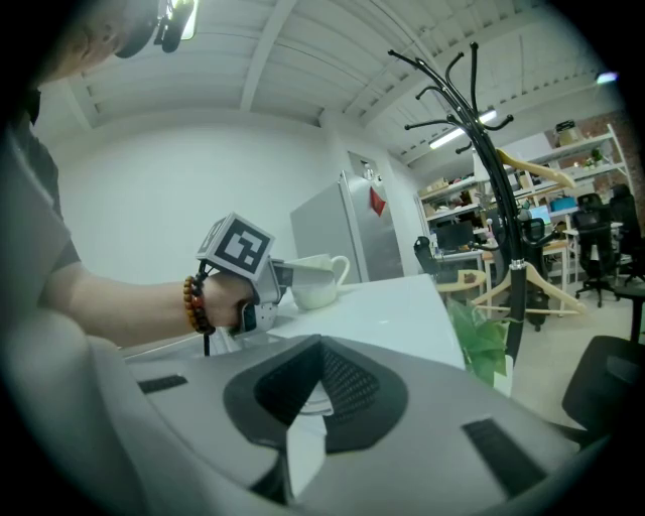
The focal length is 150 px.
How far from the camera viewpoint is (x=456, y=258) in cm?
192.7

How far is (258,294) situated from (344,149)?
1.699m

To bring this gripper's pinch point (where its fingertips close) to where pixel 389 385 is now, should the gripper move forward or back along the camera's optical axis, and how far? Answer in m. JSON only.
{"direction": "back", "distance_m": 0.059}

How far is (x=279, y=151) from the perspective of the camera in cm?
120.7

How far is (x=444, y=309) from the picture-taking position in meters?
0.141

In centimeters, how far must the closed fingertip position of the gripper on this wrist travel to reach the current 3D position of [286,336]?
9.3

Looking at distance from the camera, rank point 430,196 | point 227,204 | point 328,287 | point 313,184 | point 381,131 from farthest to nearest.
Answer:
1. point 430,196
2. point 381,131
3. point 313,184
4. point 227,204
5. point 328,287

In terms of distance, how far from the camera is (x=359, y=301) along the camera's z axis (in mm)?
250

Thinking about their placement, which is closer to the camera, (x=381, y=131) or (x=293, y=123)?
(x=293, y=123)

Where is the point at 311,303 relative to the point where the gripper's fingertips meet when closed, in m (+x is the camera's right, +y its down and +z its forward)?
(-0.012, 0.029, 0.148)

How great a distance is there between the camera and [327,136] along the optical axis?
149.9 cm

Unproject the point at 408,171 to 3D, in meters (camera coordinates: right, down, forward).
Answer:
(1.870, -1.849, 2.826)

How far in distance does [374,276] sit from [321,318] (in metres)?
0.569

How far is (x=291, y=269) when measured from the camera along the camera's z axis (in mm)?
210

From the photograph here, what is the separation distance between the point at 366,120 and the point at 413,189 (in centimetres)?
177.7

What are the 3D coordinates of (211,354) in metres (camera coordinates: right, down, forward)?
(-0.258, 0.227, 0.269)

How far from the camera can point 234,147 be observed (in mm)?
992

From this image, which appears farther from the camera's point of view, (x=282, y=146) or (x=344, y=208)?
(x=282, y=146)

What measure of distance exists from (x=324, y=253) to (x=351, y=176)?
453mm

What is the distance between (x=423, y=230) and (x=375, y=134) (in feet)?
6.343

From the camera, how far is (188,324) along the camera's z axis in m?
0.144

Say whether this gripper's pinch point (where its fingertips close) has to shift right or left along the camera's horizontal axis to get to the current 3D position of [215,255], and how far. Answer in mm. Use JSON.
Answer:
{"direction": "left", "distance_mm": 110}

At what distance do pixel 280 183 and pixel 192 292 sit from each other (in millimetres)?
1224

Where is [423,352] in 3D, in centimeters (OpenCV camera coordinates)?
(7.7, 7.3, 9.3)

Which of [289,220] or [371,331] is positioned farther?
[289,220]

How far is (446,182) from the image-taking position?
2.129 metres

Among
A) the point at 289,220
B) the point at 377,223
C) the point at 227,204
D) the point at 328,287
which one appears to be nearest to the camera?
the point at 328,287
